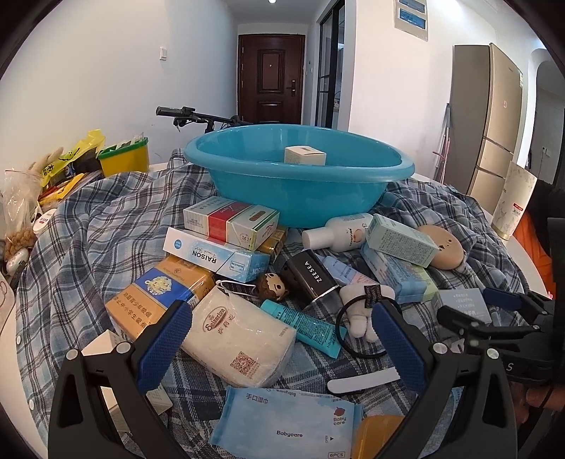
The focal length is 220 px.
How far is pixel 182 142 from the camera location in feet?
4.70

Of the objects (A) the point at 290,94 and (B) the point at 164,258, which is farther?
(A) the point at 290,94

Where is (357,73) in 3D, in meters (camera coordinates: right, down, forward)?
(0.536, -1.180, 1.147)

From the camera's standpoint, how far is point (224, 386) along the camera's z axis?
12.2 cm

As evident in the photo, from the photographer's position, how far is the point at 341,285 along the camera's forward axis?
0.614 ft

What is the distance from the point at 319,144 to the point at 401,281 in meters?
0.35

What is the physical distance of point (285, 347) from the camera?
130mm

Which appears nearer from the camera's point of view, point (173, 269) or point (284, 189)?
point (173, 269)

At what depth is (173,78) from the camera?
1048 mm

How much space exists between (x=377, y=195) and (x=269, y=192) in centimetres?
13.4

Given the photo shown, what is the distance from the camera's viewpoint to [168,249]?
178 mm

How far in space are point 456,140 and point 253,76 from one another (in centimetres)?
350.7

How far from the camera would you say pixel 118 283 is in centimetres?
17.1

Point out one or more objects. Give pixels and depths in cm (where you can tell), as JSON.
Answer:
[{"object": "blue basin", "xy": [299, 183]}, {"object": "yellow tub", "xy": [123, 157], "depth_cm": 38.9}, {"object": "teal tube", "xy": [303, 326], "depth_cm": 15.3}, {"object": "black hair tie", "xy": [356, 328]}, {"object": "plaid cloth", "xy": [88, 247]}, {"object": "white nail file", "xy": [363, 379], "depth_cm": 12.4}]

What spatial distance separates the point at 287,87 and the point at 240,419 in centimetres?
433.2

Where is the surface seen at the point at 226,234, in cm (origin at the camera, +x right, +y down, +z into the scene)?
(-5.3, -0.4, 20.2)

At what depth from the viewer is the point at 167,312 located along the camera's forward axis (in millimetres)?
86
